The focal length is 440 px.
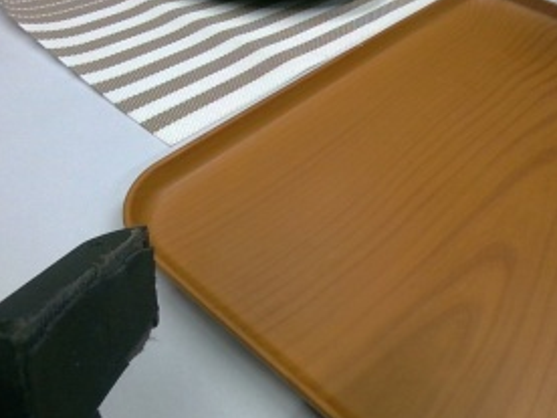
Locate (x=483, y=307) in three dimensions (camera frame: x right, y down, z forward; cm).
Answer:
(8.4, 4.1, 17.1)

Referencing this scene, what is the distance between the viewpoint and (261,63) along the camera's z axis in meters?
0.289

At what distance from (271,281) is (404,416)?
0.070 meters

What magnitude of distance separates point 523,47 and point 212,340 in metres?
0.307

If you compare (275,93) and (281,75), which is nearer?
(275,93)

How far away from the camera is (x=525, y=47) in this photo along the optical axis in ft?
1.022

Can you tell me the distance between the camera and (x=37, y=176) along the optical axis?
0.722 ft

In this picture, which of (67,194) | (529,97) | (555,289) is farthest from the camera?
(529,97)

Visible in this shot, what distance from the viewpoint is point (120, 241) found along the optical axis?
0.268 ft

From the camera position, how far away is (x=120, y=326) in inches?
3.03

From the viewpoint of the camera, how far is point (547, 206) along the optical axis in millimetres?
207

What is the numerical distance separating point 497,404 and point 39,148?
235mm

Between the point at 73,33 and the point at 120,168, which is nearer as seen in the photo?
the point at 120,168

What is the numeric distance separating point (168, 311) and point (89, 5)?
256 millimetres

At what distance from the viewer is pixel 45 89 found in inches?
10.35

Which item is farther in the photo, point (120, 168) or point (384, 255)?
point (120, 168)

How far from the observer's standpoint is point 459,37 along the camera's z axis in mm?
315

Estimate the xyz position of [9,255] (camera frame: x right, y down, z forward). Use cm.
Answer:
(-10.9, 1.9, 19.1)

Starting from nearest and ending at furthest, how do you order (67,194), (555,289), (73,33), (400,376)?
(400,376) < (555,289) < (67,194) < (73,33)

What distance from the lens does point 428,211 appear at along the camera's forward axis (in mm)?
204

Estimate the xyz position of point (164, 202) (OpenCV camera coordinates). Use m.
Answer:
(-0.051, -0.003, 0.205)

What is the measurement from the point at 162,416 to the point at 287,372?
0.044 m

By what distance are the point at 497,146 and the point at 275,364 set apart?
0.582ft
